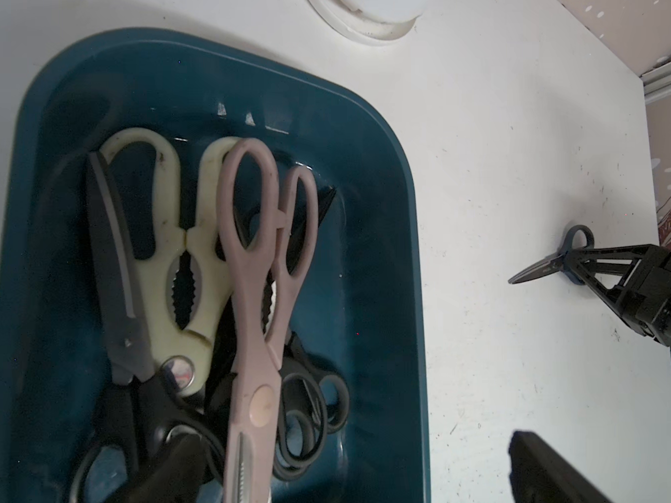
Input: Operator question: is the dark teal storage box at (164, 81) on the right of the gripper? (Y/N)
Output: N
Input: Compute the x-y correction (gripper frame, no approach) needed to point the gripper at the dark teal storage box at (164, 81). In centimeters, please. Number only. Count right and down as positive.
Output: (-8.5, -8.5)
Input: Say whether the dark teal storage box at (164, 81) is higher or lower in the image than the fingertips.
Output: higher
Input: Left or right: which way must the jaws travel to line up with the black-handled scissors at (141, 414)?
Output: left
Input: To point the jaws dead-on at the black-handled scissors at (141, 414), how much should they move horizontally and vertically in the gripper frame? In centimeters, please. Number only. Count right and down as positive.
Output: (-9.5, 3.6)
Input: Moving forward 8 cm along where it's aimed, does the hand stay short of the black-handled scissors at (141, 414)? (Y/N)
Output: N
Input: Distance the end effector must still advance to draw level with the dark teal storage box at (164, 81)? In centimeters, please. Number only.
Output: 10.3
